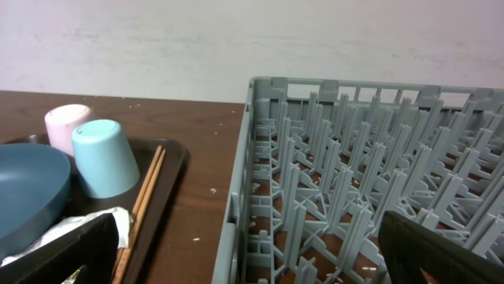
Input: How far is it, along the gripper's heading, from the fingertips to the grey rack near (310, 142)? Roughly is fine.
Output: 33 cm
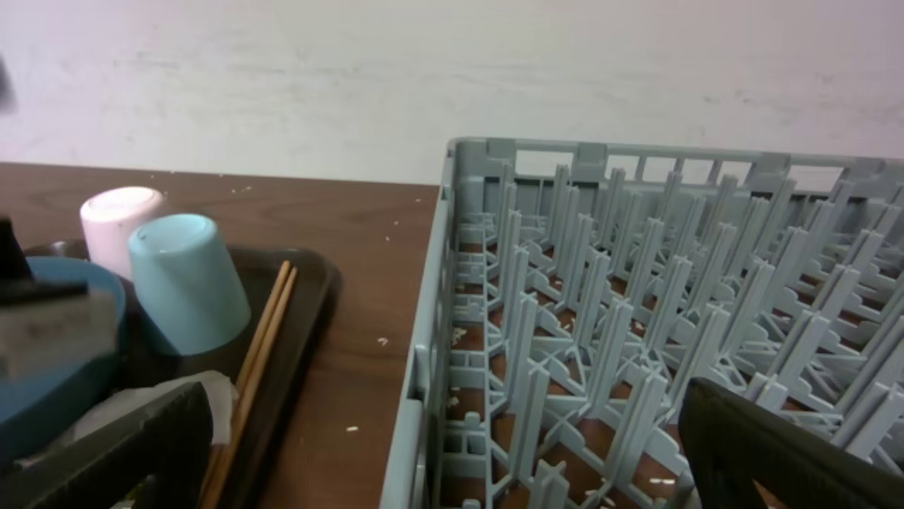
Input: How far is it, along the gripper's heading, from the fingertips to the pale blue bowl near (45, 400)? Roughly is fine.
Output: 11 cm
